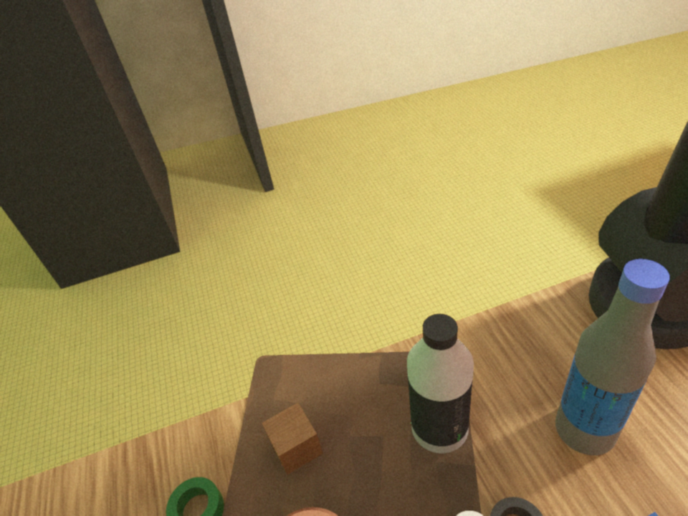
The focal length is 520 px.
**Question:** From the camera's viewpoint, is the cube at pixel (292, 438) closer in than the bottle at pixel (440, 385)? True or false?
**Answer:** false

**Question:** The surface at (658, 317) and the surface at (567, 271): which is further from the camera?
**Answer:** the surface at (567, 271)

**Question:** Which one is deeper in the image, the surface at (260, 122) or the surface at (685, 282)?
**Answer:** the surface at (260, 122)

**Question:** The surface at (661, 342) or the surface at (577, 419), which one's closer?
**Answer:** the surface at (577, 419)

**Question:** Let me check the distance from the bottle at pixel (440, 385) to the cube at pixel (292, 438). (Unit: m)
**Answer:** 0.169 m

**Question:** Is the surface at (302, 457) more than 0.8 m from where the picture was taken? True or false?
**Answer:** false

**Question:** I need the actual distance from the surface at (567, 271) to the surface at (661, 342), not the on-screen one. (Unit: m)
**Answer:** 1.165 m

